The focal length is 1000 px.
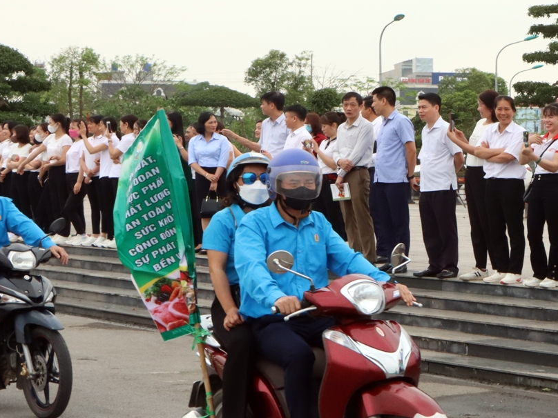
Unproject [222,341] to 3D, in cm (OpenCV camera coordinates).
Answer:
(-28, 65, 499)

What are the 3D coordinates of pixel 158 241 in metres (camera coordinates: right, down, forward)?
(-0.66, 0.17, 5.52)

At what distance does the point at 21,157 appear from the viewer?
55.9 ft

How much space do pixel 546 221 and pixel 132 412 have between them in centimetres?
460

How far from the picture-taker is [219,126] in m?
14.3

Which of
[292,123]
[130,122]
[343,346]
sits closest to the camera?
[343,346]

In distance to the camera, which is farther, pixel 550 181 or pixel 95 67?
pixel 95 67

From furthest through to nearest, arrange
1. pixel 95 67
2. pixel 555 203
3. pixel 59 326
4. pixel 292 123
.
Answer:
pixel 95 67 > pixel 292 123 > pixel 555 203 > pixel 59 326

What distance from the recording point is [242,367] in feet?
15.4

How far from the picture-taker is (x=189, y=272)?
5370 millimetres

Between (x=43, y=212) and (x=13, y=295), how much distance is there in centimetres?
985

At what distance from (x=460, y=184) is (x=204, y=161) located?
24341mm

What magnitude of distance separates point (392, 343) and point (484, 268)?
6.51 m

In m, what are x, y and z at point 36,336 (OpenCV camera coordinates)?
(-1.63, 0.86, 6.87)

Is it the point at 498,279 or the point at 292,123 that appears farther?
the point at 292,123

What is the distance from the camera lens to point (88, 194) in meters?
15.7

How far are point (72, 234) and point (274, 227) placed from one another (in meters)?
12.1

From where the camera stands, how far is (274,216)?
4853 mm

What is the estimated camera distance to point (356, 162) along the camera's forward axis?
11116 mm

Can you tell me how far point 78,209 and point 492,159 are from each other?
8.07 metres

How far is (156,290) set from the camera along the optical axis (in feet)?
17.9

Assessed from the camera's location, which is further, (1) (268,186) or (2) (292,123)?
(2) (292,123)

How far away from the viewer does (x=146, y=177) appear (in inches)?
218
